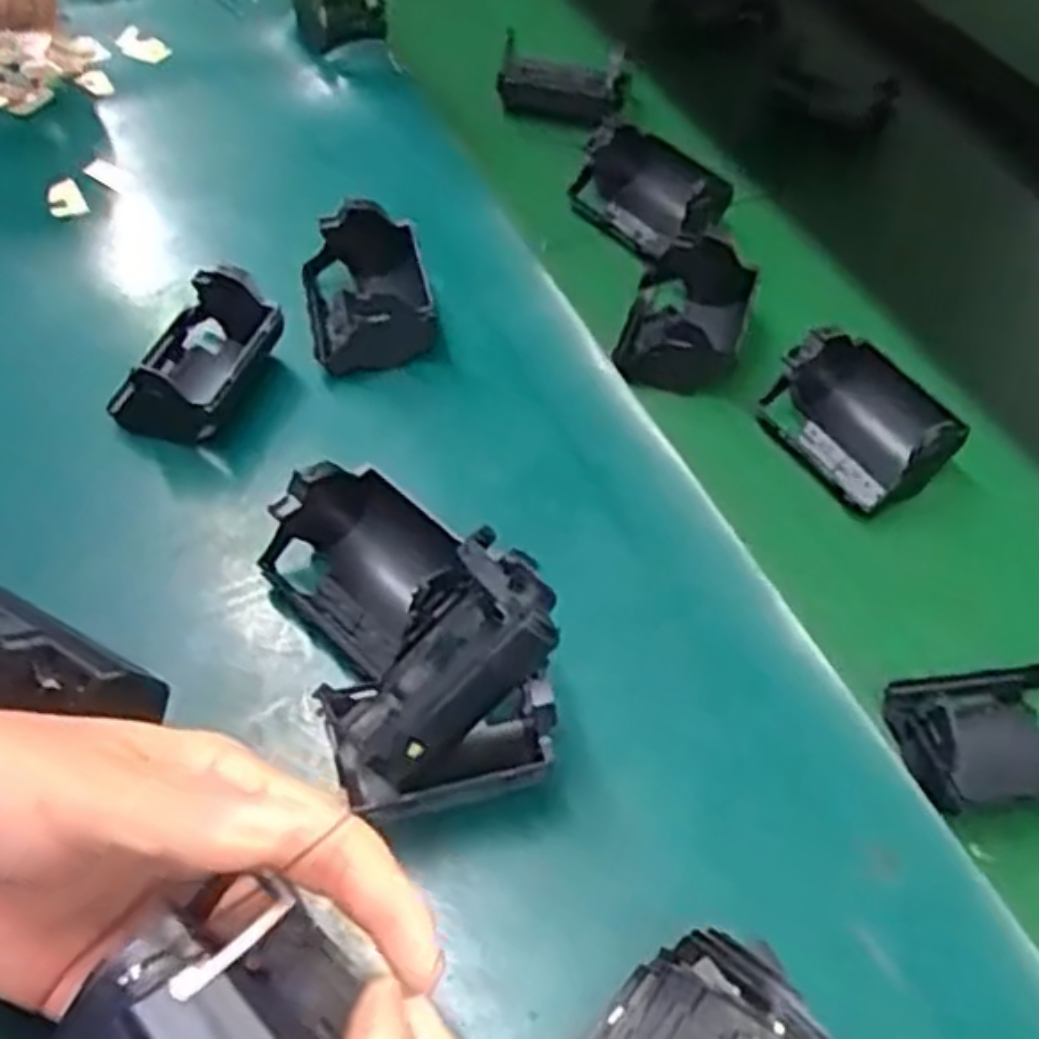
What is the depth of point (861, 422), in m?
0.429
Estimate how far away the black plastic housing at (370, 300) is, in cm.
47.1
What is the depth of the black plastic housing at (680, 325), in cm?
48.7
